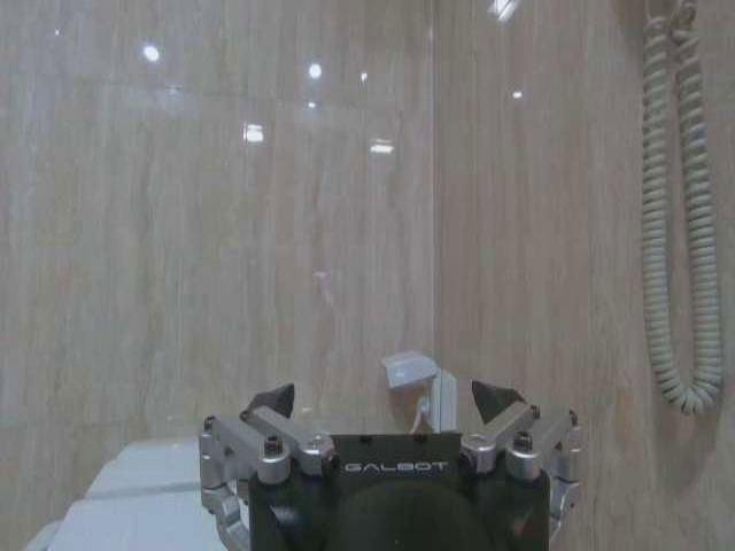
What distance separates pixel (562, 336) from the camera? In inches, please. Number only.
19.2
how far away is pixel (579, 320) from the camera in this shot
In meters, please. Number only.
0.457
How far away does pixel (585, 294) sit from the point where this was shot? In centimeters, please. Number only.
45.0
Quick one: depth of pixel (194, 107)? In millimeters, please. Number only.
898
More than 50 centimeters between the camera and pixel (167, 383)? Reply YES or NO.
YES
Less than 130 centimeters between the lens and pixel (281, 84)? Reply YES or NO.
YES
